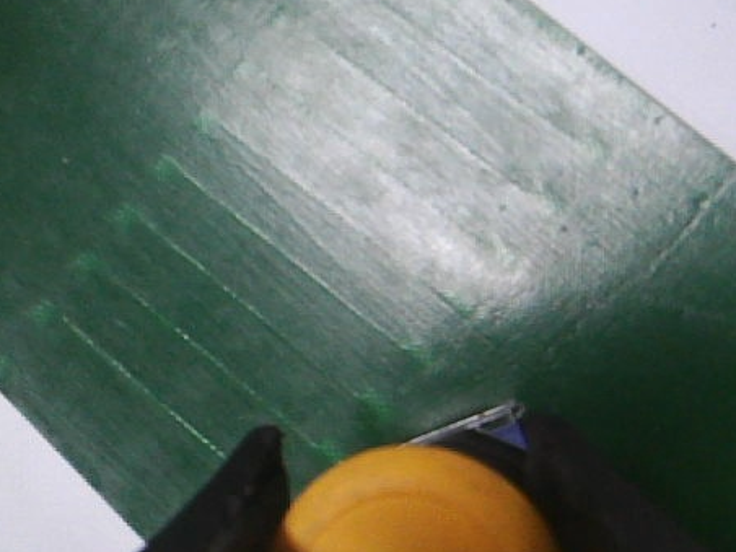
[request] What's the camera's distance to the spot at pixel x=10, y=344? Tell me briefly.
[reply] 194 mm from the camera.
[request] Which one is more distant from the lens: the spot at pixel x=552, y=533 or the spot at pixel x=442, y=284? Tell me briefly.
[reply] The spot at pixel x=442, y=284 is more distant.
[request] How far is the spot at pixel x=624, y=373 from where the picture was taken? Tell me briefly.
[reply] Roughly 165 mm.
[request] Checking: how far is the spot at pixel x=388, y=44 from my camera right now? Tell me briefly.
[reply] Its depth is about 179 mm.
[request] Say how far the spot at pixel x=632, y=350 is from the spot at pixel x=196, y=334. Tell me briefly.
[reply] Roughly 96 mm.
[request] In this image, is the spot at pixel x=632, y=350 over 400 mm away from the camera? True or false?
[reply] False
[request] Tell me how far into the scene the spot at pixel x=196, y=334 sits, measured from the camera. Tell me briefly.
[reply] The depth is 185 mm.
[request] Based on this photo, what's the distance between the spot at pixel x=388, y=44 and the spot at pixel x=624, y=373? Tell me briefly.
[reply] roughly 88 mm
